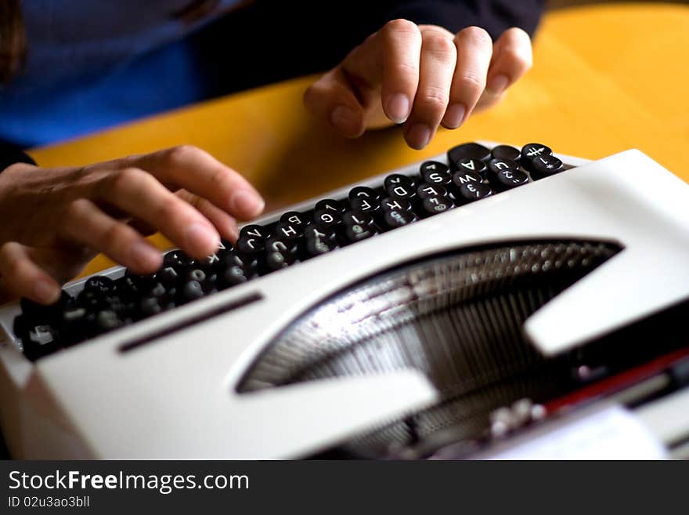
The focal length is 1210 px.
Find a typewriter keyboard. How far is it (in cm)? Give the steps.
Pixel: (283, 244)
Endpoints: (17, 335), (550, 150)
Apparent size = √((550 − 17)² + (335 − 150)²) = 564 px
True size ≈ 23.5 cm
Distance = focal length × true size ÷ apparent size = 1210 × 23.5 ÷ 564 = 50.4 cm
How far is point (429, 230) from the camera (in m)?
0.489
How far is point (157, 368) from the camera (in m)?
0.433
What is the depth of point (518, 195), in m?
0.506
